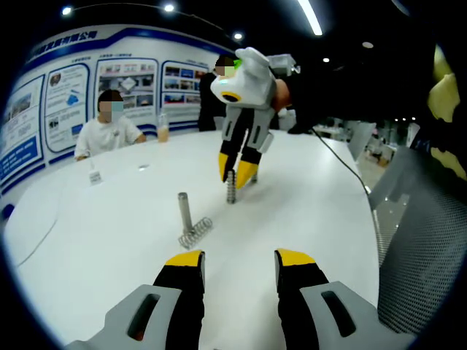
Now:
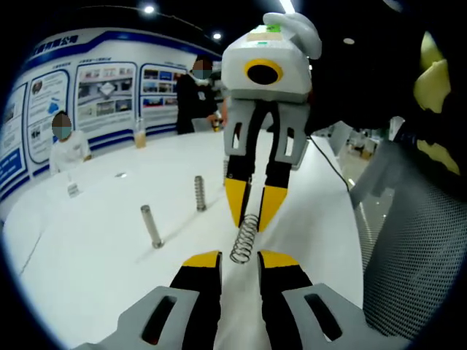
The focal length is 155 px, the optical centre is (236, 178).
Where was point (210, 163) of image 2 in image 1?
hidden
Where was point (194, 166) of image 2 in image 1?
hidden
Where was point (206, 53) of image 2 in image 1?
[228, 53]
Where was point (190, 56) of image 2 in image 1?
[212, 55]
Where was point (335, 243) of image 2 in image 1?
[350, 243]
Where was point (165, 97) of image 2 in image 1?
[186, 94]
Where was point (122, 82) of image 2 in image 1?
[144, 77]
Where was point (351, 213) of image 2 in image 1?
[369, 215]
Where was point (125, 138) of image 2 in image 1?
[146, 133]
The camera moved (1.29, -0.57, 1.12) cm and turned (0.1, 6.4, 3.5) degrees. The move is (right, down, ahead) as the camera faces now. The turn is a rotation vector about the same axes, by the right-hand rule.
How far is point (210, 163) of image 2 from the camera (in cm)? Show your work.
In image 1: hidden, so can't triangulate
Depth by eye ≈ 47.8 cm
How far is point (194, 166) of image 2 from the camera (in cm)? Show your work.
In image 1: hidden, so can't triangulate
Depth by eye ≈ 45.3 cm
